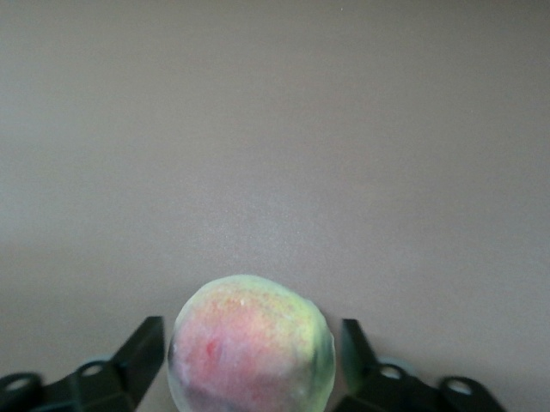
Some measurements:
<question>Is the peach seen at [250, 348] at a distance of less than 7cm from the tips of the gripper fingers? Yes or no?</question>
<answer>yes</answer>
